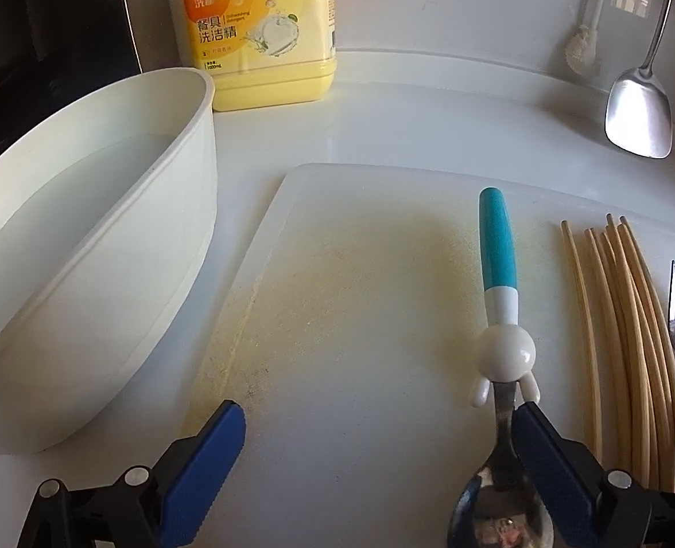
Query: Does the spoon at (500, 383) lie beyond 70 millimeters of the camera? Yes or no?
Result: Yes.
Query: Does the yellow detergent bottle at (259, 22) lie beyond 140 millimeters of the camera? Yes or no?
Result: Yes.
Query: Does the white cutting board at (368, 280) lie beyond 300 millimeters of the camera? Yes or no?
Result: No.
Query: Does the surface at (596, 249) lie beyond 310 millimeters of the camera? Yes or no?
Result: No.
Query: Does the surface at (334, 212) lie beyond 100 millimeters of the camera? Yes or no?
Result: Yes.
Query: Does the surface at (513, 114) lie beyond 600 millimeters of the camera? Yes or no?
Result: No.
